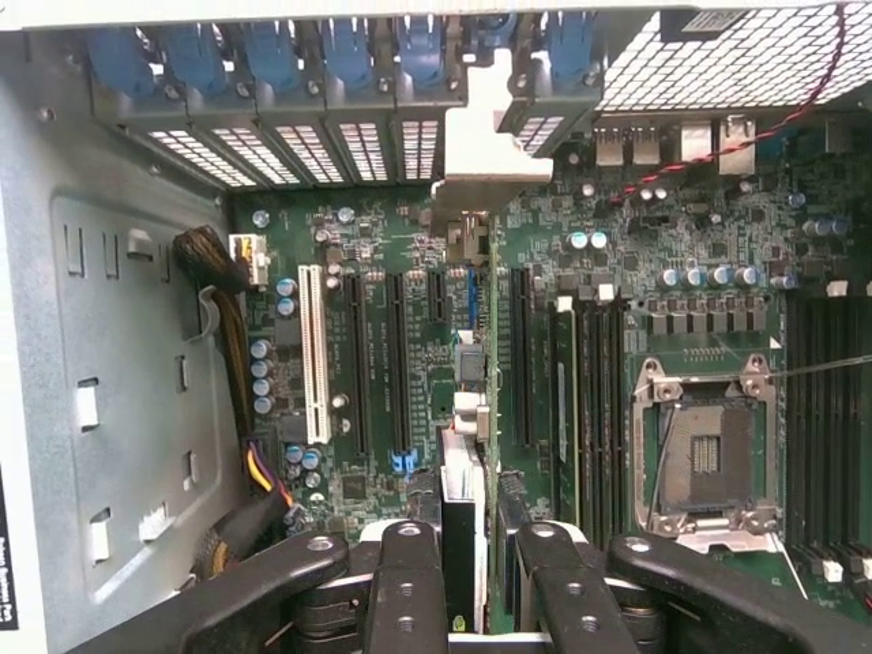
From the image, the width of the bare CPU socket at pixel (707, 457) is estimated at 3.0 inches.
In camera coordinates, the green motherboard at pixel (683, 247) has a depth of 10.7 inches.
